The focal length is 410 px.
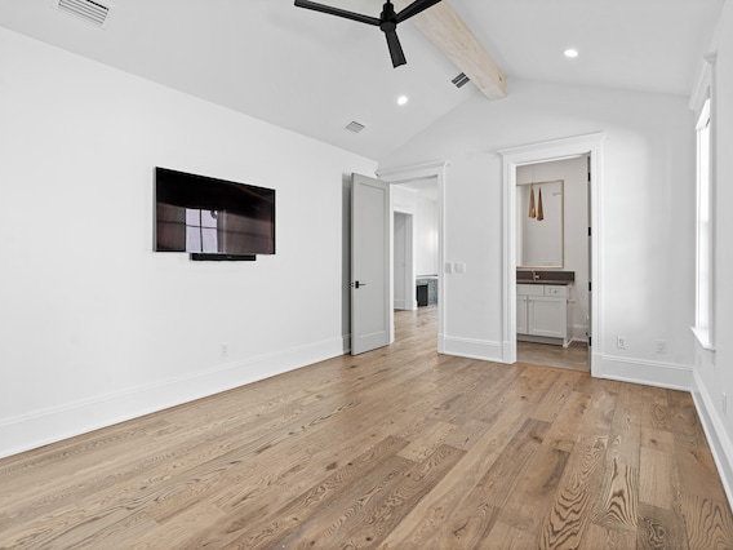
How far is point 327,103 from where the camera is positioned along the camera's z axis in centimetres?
432

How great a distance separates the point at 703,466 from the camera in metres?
2.39

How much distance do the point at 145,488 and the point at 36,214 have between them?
190 centimetres

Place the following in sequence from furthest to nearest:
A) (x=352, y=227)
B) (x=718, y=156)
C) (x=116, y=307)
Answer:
(x=352, y=227) > (x=116, y=307) > (x=718, y=156)

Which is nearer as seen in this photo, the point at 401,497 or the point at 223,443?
the point at 401,497

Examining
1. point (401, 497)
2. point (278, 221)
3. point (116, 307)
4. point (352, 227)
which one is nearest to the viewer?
point (401, 497)

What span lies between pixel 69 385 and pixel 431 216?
354 inches

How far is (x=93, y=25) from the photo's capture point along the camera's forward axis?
8.87 ft

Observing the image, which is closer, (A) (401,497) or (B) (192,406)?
(A) (401,497)

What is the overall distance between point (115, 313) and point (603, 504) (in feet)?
11.0

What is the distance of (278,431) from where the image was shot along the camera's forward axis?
292 centimetres

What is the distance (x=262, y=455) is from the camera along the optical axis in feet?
8.46

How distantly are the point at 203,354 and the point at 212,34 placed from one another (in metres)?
2.61

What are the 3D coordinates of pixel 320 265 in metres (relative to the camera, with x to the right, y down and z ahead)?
(-0.55, -0.12, 4.99)

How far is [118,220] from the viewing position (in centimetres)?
313

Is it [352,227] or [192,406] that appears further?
[352,227]

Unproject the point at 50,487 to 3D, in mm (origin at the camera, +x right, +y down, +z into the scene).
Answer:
(-1710, 1150, 2229)

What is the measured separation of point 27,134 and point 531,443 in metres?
3.85

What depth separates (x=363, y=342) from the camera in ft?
17.7

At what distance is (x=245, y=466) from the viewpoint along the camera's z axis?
2.43 meters

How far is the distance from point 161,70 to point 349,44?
1.56m

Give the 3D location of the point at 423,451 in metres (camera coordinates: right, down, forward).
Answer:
(0.36, 1.11, 2.62)

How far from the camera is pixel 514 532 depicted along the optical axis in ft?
6.00
